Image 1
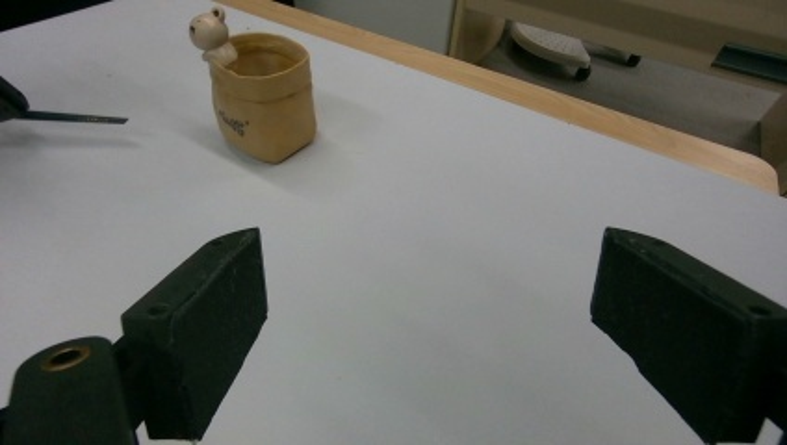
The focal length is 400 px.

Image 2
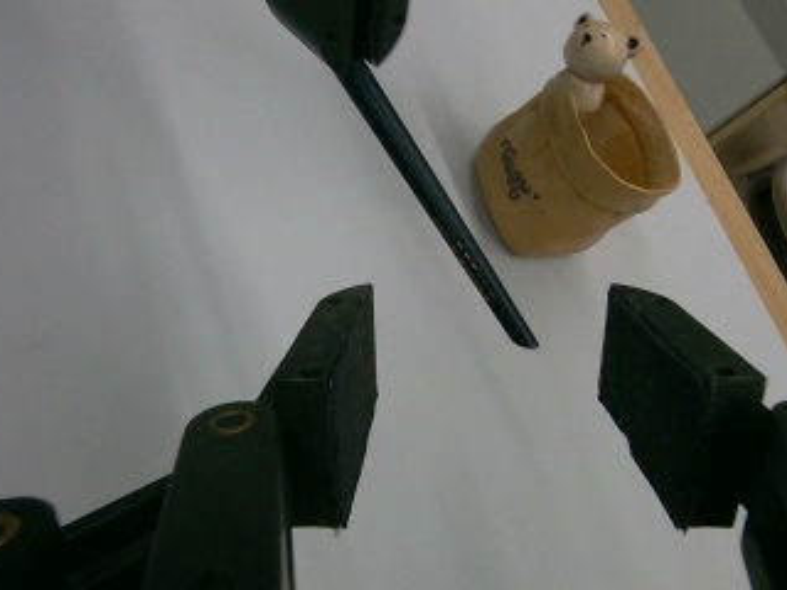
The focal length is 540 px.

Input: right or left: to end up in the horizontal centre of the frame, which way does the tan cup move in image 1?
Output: right
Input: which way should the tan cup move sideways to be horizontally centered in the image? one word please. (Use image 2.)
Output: left
